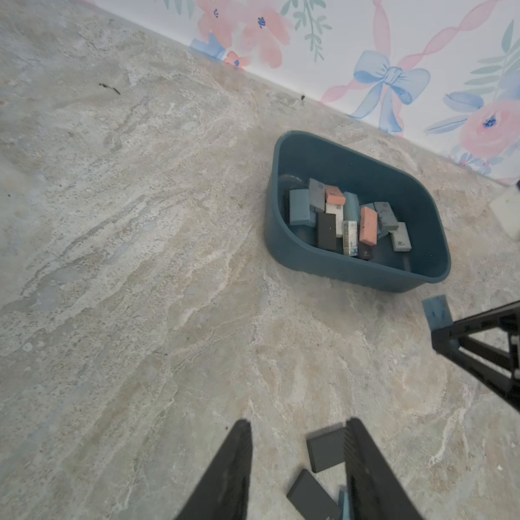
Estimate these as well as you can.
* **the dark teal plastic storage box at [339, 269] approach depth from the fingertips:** 22 cm
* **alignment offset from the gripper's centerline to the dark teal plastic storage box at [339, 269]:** 4 cm right / 6 cm down
